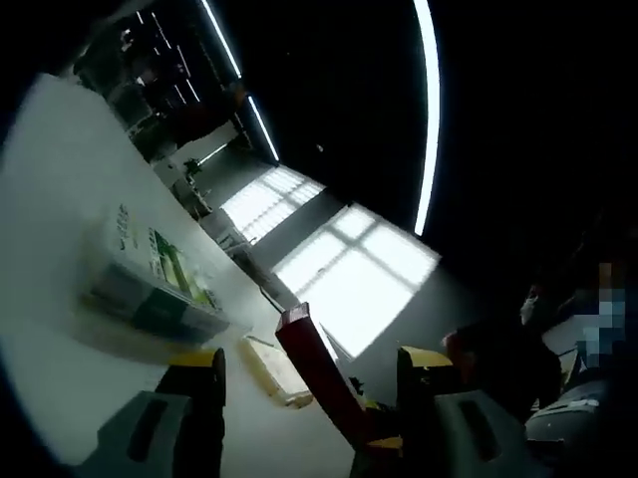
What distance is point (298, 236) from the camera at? 3501 millimeters.
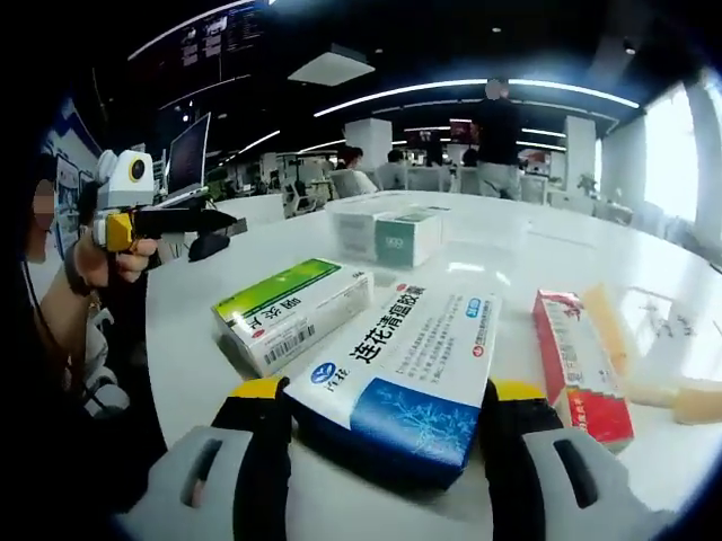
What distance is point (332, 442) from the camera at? 88 millimeters.
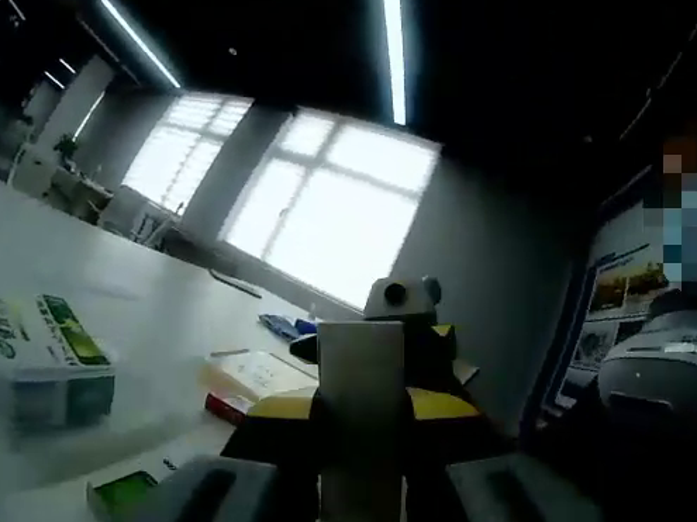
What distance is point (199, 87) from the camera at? 3758 millimeters.
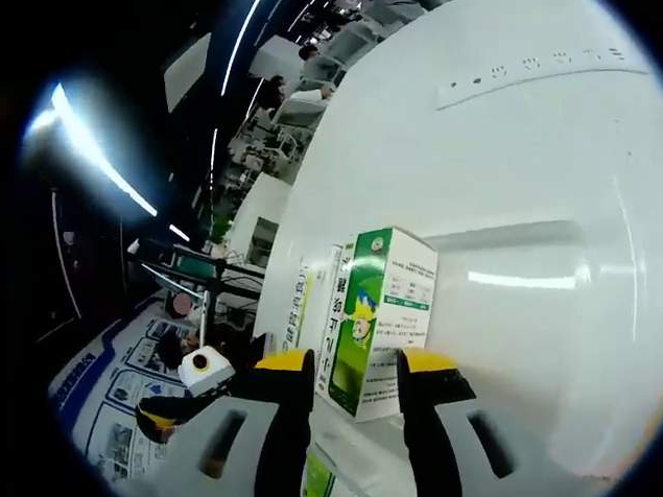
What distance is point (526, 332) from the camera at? 65 millimeters.
